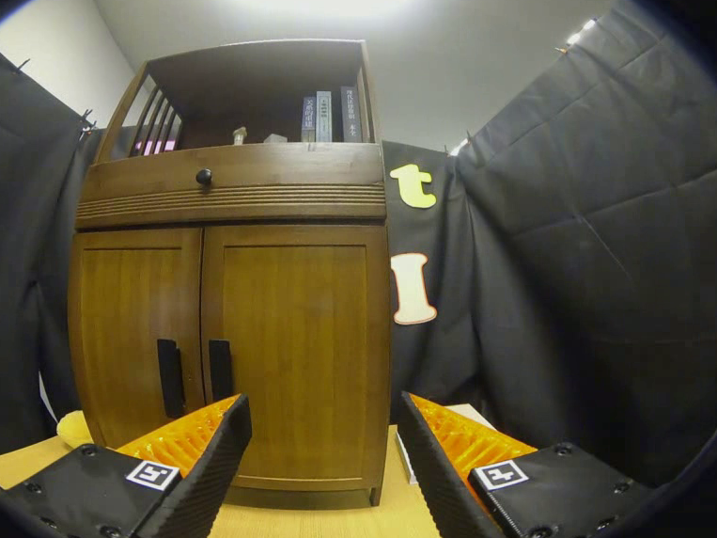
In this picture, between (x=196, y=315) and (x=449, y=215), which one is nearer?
(x=196, y=315)

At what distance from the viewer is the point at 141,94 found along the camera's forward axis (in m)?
0.52

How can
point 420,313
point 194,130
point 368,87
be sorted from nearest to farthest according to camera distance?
point 368,87
point 194,130
point 420,313

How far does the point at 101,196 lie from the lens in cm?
36.3

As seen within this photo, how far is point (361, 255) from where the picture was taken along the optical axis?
0.42 metres

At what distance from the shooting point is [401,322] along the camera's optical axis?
47.23 inches

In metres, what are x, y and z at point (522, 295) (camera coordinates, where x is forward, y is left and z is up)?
(0.930, -0.573, -0.102)

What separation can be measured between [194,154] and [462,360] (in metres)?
1.21

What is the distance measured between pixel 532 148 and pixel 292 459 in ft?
3.79

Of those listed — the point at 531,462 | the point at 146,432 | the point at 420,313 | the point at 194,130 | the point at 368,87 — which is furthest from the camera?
the point at 420,313

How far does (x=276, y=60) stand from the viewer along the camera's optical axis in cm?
56.6

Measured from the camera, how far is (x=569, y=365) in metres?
0.69

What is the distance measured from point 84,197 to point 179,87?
1.670 ft

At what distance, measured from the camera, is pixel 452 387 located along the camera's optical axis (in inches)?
45.03

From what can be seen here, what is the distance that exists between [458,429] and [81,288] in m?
0.55

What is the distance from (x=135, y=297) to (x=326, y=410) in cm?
34.7

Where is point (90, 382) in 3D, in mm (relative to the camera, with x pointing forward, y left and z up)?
(323, 448, -222)

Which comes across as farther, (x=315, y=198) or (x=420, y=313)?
(x=420, y=313)

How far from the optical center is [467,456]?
0.08 metres

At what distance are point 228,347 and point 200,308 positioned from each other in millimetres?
81

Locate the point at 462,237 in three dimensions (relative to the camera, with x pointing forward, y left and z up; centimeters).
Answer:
(129.1, -47.1, 15.9)

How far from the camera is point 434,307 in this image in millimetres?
1238

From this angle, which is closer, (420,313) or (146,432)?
(146,432)
